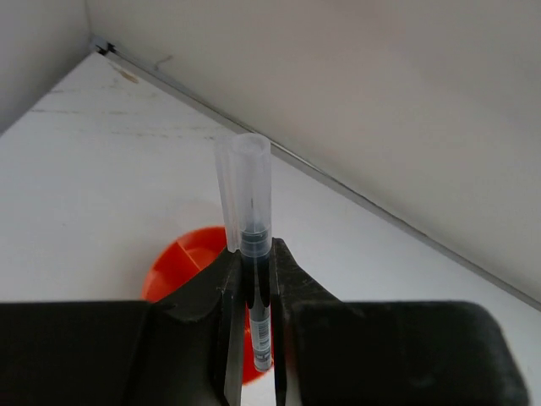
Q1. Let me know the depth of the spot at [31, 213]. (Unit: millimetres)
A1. 358 millimetres

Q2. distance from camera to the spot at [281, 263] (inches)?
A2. 4.2 inches

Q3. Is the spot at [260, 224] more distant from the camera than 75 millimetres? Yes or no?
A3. yes

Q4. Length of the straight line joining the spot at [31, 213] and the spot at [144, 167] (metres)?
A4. 0.133 metres

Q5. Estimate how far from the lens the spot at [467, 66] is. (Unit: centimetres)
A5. 33.6 centimetres

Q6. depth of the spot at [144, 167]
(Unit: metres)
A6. 0.427 metres

